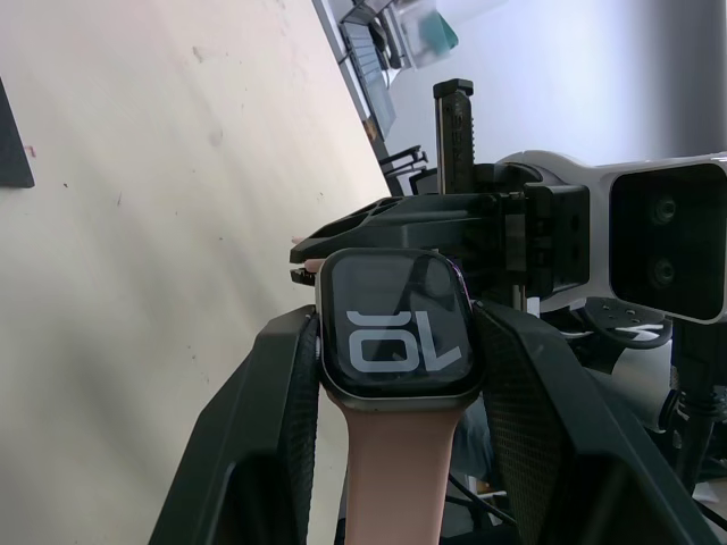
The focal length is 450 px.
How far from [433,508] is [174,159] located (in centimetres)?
19.4

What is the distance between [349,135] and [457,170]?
0.36 m

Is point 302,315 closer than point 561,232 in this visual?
Yes

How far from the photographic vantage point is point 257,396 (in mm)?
66

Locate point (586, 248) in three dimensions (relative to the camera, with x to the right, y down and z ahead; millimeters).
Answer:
(77, -8, 151)

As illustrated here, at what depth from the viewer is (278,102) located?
349 mm

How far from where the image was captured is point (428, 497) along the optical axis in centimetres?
9.3

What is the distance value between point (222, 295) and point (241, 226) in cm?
4.9

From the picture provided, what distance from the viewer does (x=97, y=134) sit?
0.588 feet

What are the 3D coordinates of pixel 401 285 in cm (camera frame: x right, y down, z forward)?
(0.9, 0.3, 10.2)

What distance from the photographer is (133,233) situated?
0.18m

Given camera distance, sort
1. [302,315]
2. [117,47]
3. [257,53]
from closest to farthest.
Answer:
[302,315] < [117,47] < [257,53]

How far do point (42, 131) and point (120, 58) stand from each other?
0.07 m

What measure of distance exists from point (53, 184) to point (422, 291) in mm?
137

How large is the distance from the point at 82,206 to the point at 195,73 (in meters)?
0.13

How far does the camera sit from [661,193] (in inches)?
5.08

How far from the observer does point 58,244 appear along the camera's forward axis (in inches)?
5.96

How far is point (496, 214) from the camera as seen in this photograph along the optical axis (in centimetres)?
15.2

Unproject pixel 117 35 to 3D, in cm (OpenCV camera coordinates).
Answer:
(-11.2, -10.9, 20.6)

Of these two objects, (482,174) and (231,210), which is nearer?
(482,174)

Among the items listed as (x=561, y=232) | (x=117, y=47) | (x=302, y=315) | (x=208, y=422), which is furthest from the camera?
(x=117, y=47)

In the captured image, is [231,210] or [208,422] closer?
[208,422]

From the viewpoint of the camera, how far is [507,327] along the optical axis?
0.273ft
